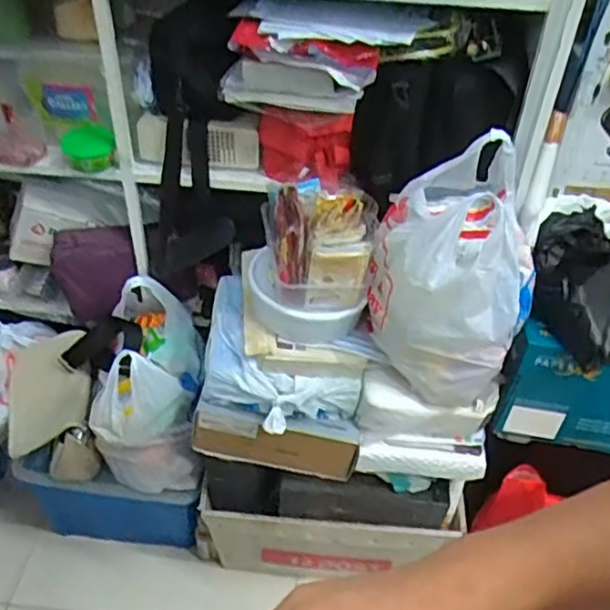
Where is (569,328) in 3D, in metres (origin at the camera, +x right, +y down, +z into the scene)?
(0.401, 0.035, 0.984)

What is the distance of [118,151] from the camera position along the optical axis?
3.843 feet

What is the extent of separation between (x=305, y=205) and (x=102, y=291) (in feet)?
1.764

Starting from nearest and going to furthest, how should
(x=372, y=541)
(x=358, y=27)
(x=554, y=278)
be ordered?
1. (x=358, y=27)
2. (x=554, y=278)
3. (x=372, y=541)

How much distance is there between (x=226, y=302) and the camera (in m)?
1.164

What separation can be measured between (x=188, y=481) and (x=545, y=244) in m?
0.782

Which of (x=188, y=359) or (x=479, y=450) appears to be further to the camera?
(x=188, y=359)

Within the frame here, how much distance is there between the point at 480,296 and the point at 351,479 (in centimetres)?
42.5

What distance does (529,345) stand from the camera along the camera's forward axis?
1029 millimetres

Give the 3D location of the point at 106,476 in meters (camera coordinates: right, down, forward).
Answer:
(-0.385, 0.334, 1.261)

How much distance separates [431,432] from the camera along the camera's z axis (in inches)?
41.97

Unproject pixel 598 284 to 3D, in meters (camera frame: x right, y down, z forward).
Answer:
(0.459, -0.032, 1.015)

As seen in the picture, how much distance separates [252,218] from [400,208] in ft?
0.964

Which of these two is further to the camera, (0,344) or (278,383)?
(0,344)

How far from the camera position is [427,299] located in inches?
35.60

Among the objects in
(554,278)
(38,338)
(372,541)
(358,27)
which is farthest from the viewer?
(38,338)

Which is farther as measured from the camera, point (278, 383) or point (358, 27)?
point (278, 383)

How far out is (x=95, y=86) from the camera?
1.128 metres

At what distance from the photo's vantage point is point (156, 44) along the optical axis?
43.05 inches

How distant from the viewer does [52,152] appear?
1209 millimetres

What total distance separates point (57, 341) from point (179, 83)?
0.583 metres

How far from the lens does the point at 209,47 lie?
1.067 meters

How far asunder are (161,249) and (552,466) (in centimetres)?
86.1
